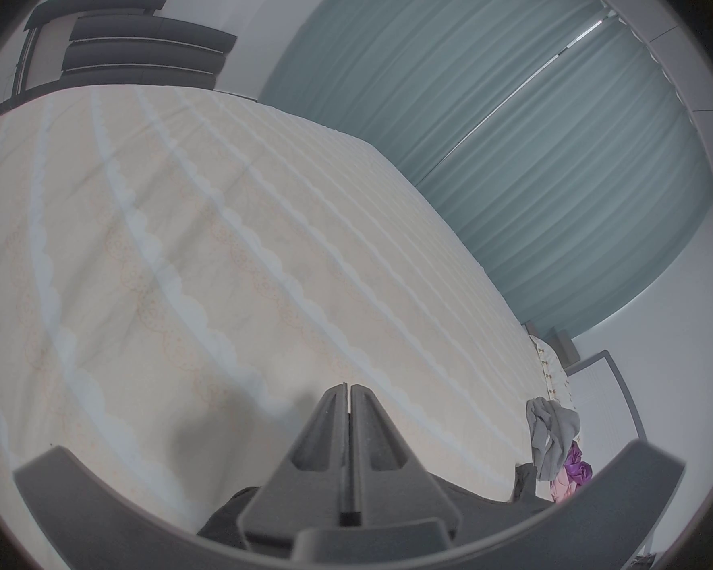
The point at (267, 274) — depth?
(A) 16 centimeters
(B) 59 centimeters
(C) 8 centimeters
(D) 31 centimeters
(A)
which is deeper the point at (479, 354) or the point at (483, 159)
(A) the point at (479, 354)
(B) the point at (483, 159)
(B)
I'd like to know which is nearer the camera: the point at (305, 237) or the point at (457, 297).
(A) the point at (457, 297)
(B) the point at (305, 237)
(B)
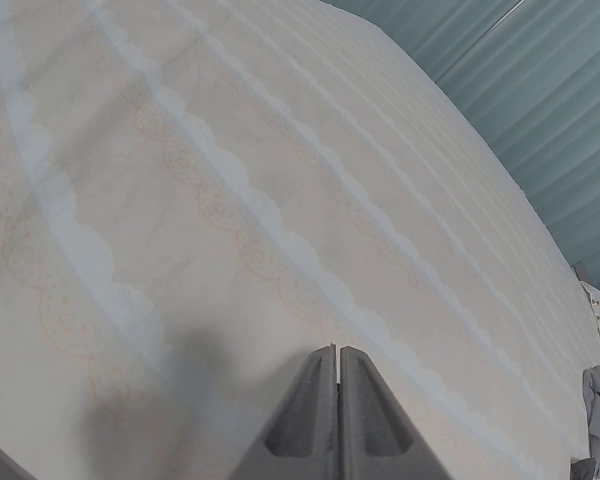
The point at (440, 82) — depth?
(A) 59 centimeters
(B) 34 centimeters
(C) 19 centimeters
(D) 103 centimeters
(D)
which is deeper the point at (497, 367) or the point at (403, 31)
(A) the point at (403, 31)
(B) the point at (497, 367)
(A)
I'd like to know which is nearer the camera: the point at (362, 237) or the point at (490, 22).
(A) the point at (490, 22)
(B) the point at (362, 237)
(B)
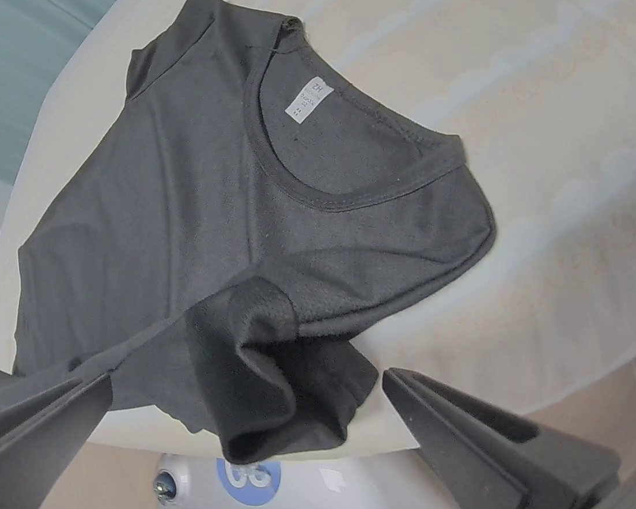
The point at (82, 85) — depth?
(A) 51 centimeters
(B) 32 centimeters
(A)
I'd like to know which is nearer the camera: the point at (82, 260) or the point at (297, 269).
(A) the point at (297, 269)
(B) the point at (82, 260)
(A)
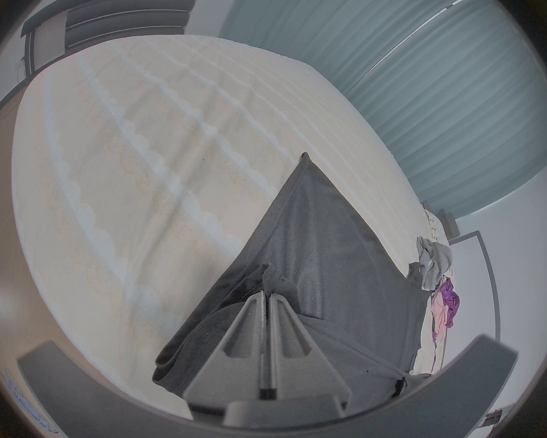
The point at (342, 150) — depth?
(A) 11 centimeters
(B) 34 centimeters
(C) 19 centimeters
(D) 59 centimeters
(B)
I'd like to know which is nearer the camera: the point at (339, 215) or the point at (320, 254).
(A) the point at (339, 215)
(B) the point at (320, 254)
(B)
